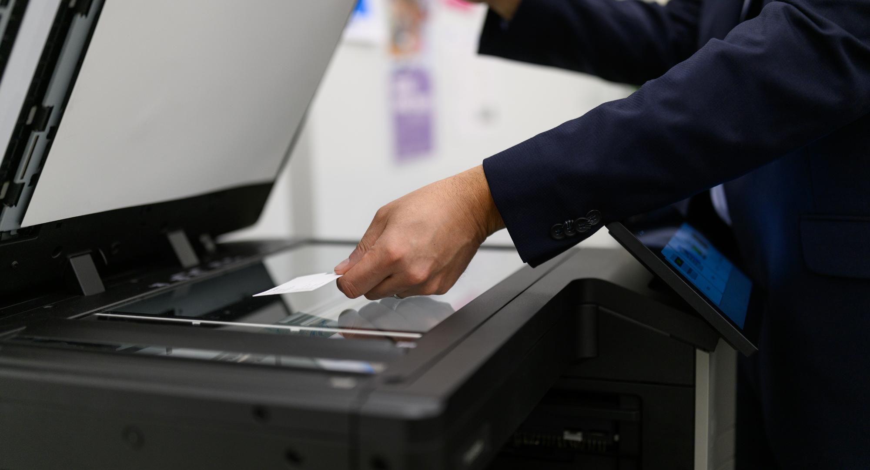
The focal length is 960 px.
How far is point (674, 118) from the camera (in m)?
0.72
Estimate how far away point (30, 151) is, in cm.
69.5
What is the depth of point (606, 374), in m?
0.81
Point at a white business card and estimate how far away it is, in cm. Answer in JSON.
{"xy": [302, 283], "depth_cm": 72.2}
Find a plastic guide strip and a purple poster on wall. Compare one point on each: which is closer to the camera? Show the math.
Plastic guide strip: pixel (263, 326), depth ≈ 67.7 cm
Purple poster on wall: pixel (411, 111), depth ≈ 233.8 cm
Depths: 67.7 < 233.8
Closer to the camera: plastic guide strip
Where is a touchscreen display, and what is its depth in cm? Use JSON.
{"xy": [709, 271], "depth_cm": 81.9}
